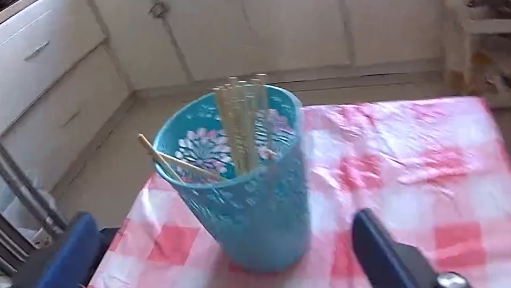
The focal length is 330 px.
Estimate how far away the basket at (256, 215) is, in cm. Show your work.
Physical size ~ 9.8 cm
Opposite edges: (173, 186), (305, 176)
Apparent size = sqrt((305 - 173)**2 + (186 - 176)**2) = 132 px
Depth = focal length * physical size / apparent size = 330 * 9.8 / 132 = 24.5 cm
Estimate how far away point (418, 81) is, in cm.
109.3
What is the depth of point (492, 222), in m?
0.242
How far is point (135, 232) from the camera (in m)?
0.399
